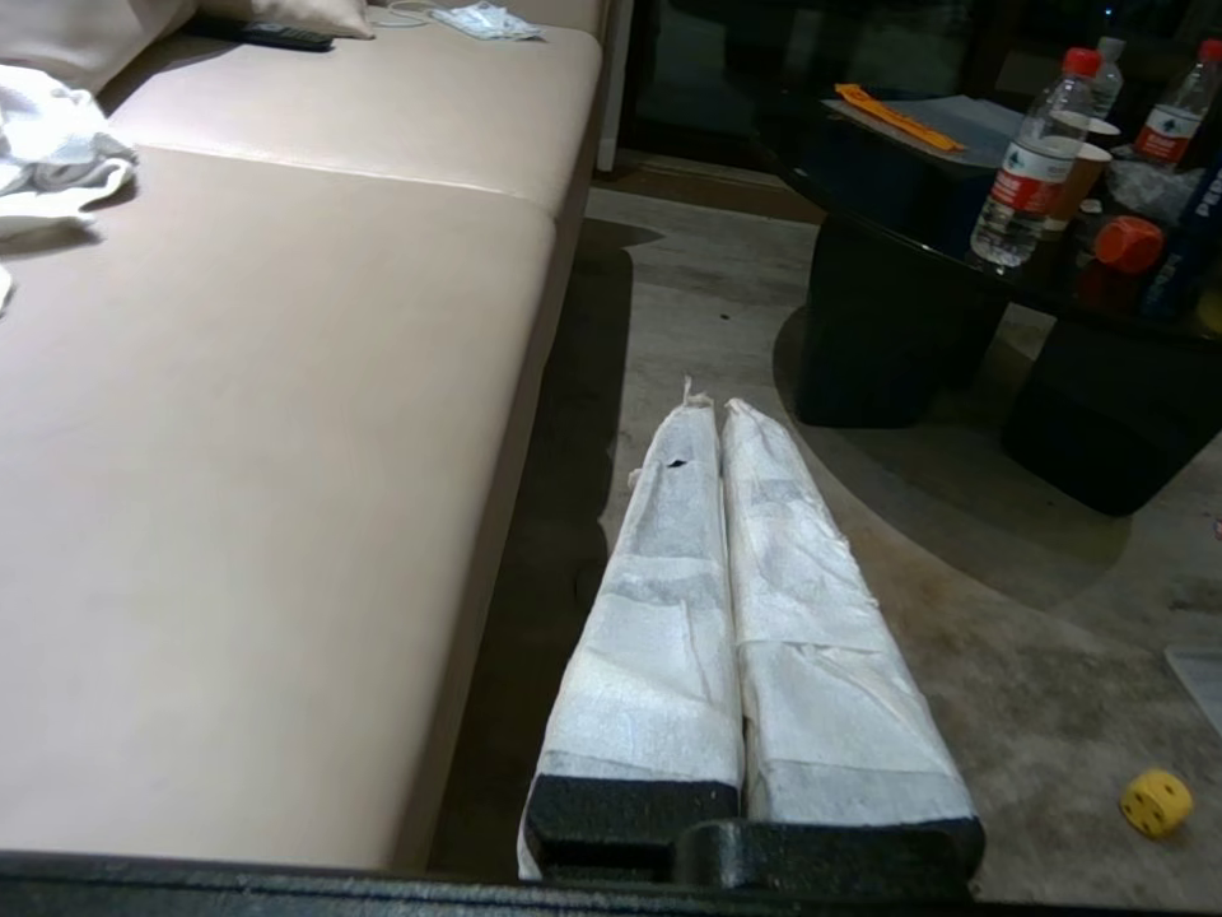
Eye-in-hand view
From where this photo was taken, how far away is the red die at (1129,241)? Round it.
around 92 cm
how wide the yellow die at (1156,804) is? Round it.
around 7 cm
How far into the scene is the yellow die at (1156,804), counting from the camera? Round it.
around 86 cm
